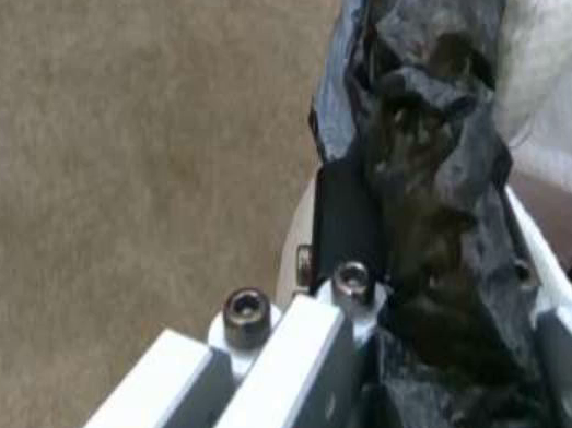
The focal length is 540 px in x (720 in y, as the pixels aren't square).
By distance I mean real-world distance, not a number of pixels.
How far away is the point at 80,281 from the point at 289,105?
0.683 feet

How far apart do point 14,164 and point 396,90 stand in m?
0.41

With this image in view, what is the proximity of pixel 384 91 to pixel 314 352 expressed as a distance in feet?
0.14

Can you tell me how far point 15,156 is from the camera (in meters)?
0.44

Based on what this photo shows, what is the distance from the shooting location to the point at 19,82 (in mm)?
460

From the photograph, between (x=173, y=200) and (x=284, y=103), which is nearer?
(x=173, y=200)

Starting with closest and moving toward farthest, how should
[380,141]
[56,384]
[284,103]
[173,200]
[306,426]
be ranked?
1. [306,426]
2. [380,141]
3. [56,384]
4. [173,200]
5. [284,103]

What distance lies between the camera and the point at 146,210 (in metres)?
0.45

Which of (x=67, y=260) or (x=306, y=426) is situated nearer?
(x=306, y=426)

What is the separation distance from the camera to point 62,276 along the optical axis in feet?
1.38

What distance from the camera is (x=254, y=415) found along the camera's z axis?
0.07 metres

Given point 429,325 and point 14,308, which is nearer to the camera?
point 429,325

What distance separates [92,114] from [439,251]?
42.1 centimetres

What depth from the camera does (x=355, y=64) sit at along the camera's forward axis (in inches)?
4.57

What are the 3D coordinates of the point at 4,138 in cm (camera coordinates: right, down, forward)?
(-21.9, -4.6, 44.4)

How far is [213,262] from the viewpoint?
444 mm

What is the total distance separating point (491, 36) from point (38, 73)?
1.451 feet

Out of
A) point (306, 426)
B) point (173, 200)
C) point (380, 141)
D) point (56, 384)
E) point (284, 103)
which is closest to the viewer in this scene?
point (306, 426)

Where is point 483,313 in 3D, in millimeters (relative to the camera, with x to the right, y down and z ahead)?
(32, 12, 84)

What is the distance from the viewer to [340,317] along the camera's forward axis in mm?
87

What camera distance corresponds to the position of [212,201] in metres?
0.46

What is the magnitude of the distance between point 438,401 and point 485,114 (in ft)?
0.14

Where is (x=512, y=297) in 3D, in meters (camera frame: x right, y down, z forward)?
(0.038, 0.011, 0.087)
